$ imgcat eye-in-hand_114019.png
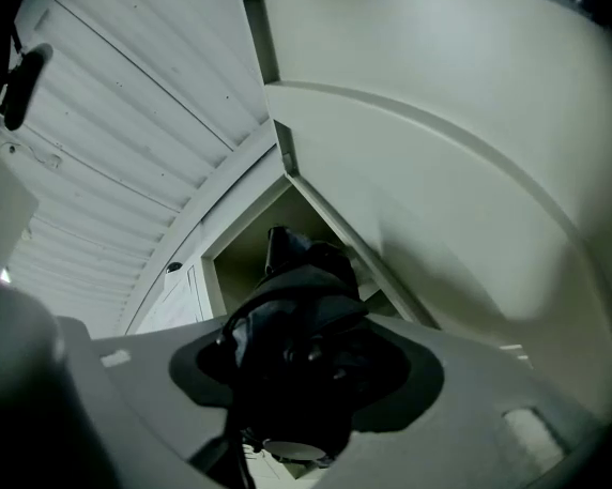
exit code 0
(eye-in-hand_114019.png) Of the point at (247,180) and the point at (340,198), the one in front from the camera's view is the point at (340,198).
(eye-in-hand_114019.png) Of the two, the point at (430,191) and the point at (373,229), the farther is the point at (373,229).
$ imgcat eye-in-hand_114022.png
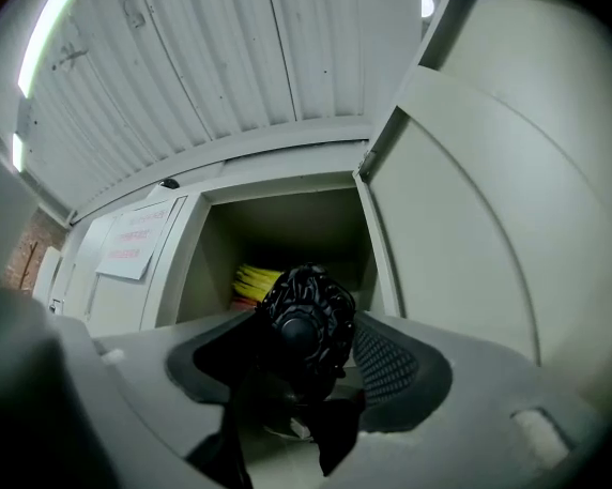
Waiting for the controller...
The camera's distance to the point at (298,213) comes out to 260 millimetres.
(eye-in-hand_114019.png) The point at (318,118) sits 100 millimetres from the camera.
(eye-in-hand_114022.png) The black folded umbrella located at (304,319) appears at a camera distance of 95 millimetres.
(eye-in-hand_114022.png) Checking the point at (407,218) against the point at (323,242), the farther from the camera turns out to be the point at (323,242).
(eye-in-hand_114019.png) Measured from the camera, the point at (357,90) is 66 millimetres away.
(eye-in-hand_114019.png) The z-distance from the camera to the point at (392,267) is 143 millimetres.
